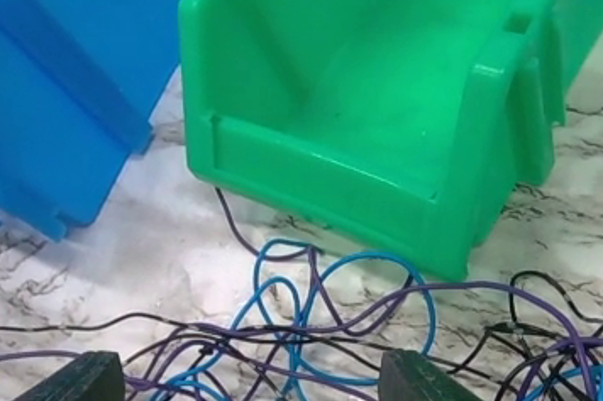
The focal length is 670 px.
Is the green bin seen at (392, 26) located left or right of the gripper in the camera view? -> Right.
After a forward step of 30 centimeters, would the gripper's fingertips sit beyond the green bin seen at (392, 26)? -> Yes.
